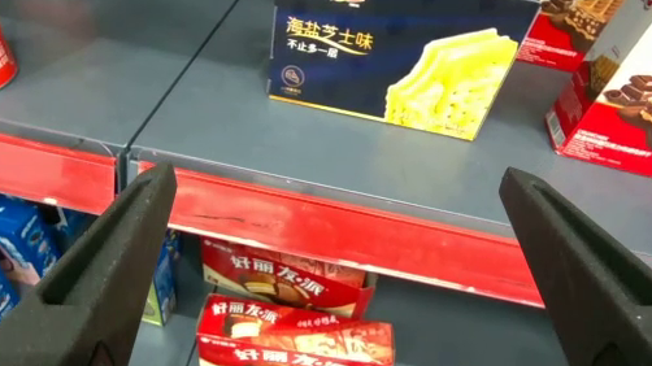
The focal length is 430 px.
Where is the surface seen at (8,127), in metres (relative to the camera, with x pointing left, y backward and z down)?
(0.207, -0.268, -0.036)

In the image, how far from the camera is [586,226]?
9.6 centimetres

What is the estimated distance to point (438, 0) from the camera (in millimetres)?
277

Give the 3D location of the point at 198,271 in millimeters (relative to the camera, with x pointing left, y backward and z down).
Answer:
(208, -677, 145)

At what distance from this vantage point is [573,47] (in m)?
0.462

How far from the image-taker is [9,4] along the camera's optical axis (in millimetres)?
373

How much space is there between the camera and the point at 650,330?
7.2 cm

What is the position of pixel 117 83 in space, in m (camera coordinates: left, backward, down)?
(0.156, -0.312, -0.074)

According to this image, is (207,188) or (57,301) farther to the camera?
(207,188)

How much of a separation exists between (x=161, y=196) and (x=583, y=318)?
0.099m

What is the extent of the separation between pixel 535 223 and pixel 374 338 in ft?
1.550

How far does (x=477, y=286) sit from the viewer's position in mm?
286

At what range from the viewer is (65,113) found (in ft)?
0.922

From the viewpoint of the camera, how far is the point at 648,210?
0.308 meters

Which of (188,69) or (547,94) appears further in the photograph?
(547,94)

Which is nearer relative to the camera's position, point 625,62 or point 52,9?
point 625,62

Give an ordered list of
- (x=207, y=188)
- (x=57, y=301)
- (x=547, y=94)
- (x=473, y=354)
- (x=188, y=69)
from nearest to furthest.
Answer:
1. (x=57, y=301)
2. (x=207, y=188)
3. (x=188, y=69)
4. (x=547, y=94)
5. (x=473, y=354)

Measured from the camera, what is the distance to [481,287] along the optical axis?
11.27 inches

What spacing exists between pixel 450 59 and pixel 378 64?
50 mm

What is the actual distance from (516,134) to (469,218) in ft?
0.394

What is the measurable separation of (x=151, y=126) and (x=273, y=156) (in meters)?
0.086

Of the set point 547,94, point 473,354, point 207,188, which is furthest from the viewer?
point 473,354

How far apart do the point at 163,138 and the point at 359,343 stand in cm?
37.5
